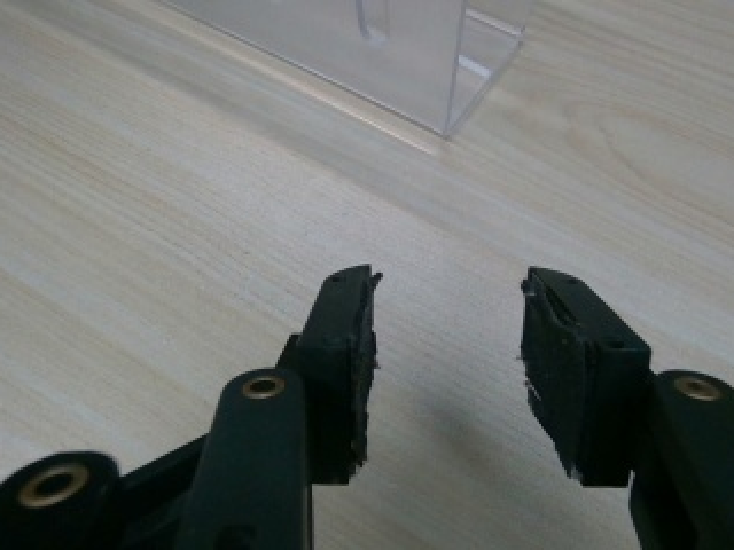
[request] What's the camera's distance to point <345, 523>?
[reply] 12.1 cm
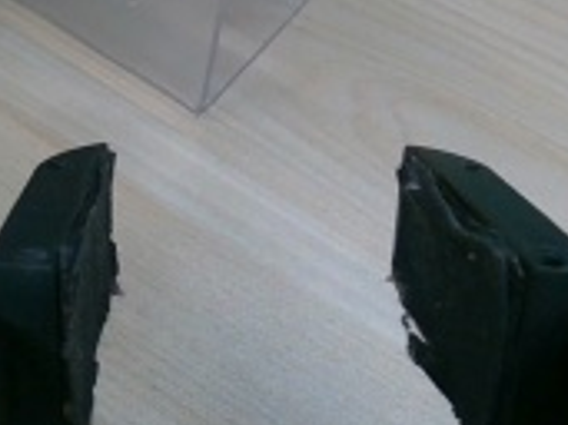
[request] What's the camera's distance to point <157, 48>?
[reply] 19.1 cm
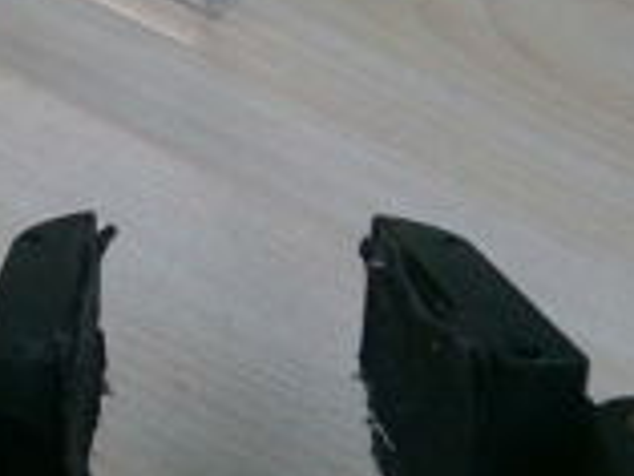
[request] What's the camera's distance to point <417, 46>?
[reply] 18.4 cm
